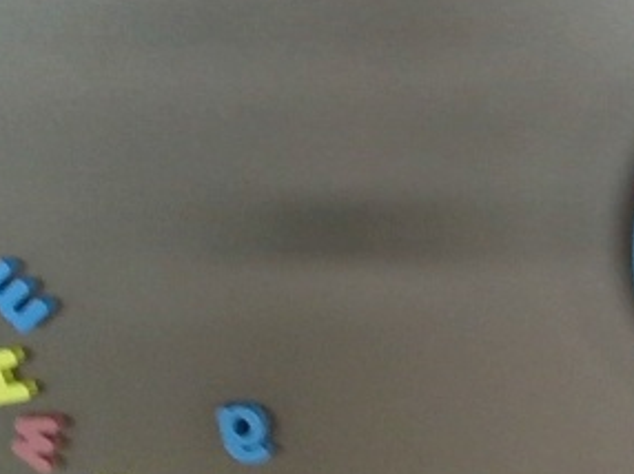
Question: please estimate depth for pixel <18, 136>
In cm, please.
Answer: Approximately 45.8 centimeters.

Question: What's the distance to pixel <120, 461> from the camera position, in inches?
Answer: Approximately 19.9 inches.

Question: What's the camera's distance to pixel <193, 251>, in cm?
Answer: Approximately 45.1 centimeters.

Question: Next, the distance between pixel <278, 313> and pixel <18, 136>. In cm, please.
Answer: Approximately 15.8 centimeters.

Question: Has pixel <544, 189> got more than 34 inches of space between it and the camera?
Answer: No.

